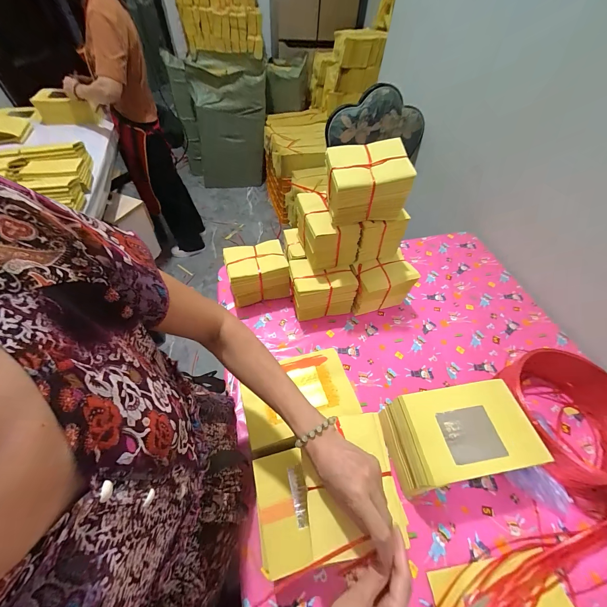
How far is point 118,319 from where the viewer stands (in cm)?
24.4

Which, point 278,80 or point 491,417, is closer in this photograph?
point 491,417

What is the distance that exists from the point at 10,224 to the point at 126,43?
1519mm

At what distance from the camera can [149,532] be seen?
230 millimetres

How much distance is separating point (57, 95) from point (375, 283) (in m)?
1.619

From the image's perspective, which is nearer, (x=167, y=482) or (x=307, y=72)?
(x=167, y=482)

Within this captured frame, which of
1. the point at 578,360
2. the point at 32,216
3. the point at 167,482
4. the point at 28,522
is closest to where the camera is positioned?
the point at 28,522

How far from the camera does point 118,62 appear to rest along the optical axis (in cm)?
112.7

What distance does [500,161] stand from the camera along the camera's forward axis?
697 millimetres

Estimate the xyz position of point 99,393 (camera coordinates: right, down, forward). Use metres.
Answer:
(-0.148, 0.065, 0.194)

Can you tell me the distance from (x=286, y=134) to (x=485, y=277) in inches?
68.58

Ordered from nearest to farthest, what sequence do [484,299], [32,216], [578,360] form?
[32,216] → [578,360] → [484,299]

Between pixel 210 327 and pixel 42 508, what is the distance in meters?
0.227

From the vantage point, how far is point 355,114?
1.120 metres

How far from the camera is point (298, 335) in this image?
2.487ft

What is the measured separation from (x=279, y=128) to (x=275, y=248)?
173.3 cm

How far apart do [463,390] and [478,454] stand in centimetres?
11.6

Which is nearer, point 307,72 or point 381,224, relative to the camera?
point 381,224

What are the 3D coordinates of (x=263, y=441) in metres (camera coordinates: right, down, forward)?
(-0.077, 0.264, 0.511)

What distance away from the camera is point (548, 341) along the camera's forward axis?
2.559 feet

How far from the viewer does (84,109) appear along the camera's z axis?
119.7cm

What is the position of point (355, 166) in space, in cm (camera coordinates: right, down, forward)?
(10.9, -28.6, 55.8)

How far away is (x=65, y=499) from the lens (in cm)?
16.4
